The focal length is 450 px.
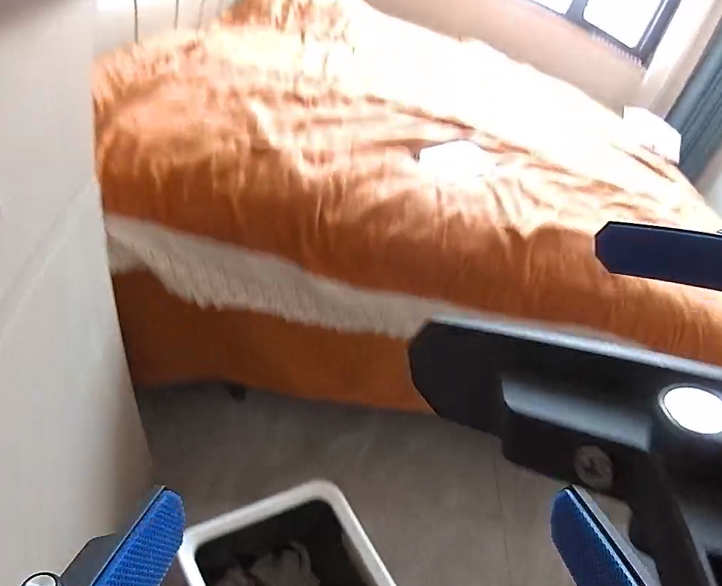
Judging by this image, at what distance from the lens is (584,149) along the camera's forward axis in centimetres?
108.6

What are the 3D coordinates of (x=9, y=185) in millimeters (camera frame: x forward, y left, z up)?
(175, 176, 64)

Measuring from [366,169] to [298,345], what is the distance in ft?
0.889

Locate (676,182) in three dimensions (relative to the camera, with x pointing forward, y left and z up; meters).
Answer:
(1.356, -1.156, 0.463)

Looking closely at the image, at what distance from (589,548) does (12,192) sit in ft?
0.901

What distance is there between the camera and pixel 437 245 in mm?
573

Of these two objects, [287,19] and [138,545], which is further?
[287,19]

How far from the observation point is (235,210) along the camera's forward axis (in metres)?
0.514

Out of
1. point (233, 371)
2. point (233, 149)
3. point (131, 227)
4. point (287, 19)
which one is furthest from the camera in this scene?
point (287, 19)

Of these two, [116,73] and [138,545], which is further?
[116,73]

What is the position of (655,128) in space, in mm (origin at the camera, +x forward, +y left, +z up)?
(1577, -1253, 774)

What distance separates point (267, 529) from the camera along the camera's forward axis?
19.69 inches

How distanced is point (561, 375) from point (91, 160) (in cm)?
33.1

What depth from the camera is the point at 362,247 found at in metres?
0.555

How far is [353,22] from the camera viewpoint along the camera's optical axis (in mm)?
1245

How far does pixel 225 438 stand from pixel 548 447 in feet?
2.784

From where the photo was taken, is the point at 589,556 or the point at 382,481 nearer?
the point at 589,556

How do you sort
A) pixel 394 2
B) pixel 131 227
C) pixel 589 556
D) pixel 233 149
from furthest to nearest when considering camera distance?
pixel 394 2 → pixel 233 149 → pixel 131 227 → pixel 589 556

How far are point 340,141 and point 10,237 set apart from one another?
51.9cm

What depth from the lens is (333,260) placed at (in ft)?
1.815

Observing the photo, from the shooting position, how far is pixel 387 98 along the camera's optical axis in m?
0.842

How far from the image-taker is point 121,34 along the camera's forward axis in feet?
1.791

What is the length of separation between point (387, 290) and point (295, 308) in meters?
0.121
